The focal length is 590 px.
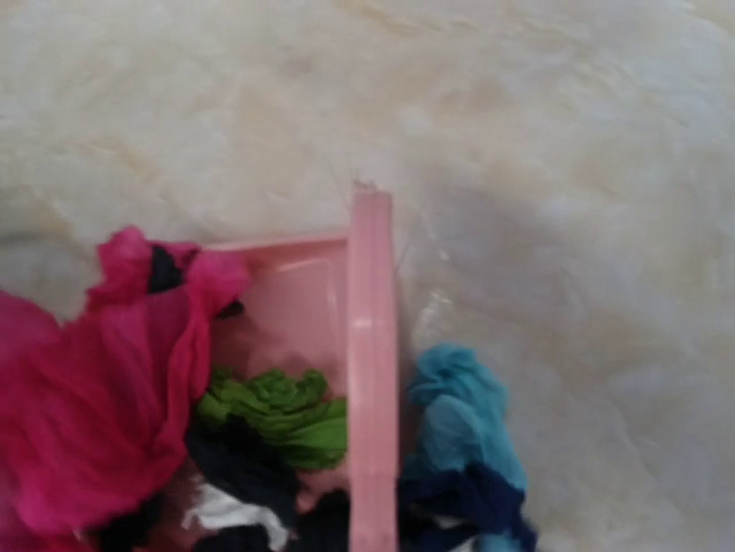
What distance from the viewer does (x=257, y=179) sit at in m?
0.274

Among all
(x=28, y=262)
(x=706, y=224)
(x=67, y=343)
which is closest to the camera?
(x=67, y=343)

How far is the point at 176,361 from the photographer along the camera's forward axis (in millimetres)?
210

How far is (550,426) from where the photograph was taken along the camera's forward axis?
227 mm

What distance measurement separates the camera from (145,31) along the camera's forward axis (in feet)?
1.019

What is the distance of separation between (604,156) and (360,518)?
8.21 inches

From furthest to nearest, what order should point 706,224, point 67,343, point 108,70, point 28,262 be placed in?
point 108,70 → point 28,262 → point 706,224 → point 67,343

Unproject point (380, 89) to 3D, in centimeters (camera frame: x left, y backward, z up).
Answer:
(-0.9, -28.0, 9.2)

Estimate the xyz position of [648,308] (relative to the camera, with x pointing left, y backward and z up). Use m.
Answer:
(-0.122, -0.235, -0.014)

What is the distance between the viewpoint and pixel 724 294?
23.3cm

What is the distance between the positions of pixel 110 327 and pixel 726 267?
261mm

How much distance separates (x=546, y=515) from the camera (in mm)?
217

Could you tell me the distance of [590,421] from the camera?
225 millimetres

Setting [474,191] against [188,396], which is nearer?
[188,396]

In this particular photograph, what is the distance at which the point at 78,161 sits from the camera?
0.954ft

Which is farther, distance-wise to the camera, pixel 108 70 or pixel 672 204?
pixel 108 70

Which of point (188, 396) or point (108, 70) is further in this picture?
point (108, 70)

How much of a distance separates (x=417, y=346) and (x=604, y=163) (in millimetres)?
121

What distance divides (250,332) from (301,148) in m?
0.091

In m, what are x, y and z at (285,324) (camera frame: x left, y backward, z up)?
(0.033, -0.248, -0.021)

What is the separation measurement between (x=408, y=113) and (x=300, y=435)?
156 millimetres

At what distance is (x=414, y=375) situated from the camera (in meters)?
0.237

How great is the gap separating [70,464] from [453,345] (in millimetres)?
152
